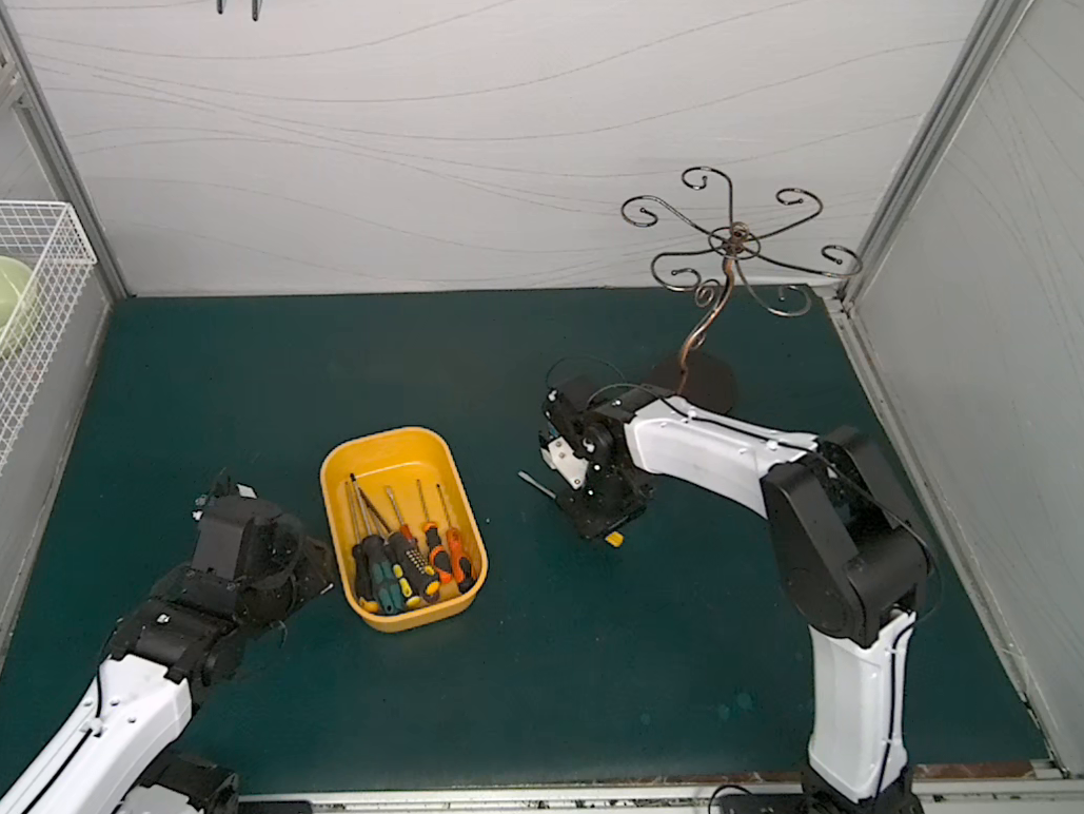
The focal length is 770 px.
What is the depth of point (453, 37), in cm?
94.1
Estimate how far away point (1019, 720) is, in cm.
84.0
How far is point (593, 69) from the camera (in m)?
0.98
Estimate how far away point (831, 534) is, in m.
0.54
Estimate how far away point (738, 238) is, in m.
0.84
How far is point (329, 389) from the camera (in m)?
1.14
